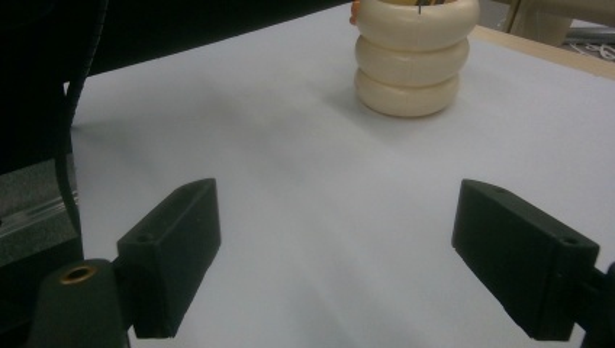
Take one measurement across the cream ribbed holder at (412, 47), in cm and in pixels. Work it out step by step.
Real span ~ 9.3 cm
Edge pixels: (357, 58), (466, 58)
Apparent span = 466 - 357 = 109 px
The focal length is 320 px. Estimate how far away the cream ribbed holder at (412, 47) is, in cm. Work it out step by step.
Depth = focal length * real span / apparent span = 320 * 9.3 / 109 = 27.3 cm
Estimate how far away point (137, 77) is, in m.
0.411
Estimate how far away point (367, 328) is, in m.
0.170
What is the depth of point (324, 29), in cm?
48.5
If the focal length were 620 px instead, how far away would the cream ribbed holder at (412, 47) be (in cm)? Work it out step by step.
Depth = focal length * real span / apparent span = 620 * 9.3 / 109 = 52.9 cm
